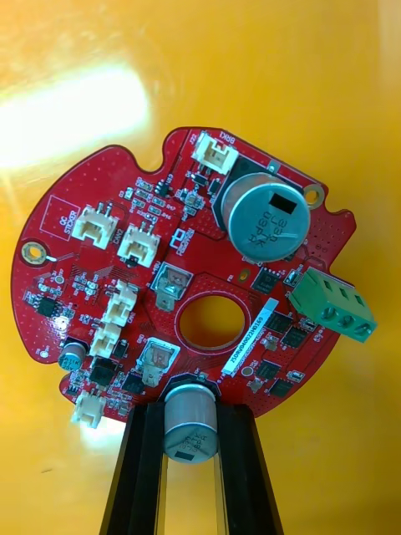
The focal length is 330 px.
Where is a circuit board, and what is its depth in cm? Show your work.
Position in the image: (60, 281)
Edges: (178, 129), (188, 380)
Span in the image = √((188 − 178)² + (380 − 129)²) = 251 px
Physical span ≈ 7.5 cm
Depth = focal length × physical span / span in the image = 330 × 7.5 / 251 = 9.9 cm
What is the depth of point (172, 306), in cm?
9.7
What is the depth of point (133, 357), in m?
0.102
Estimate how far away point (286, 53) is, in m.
0.091
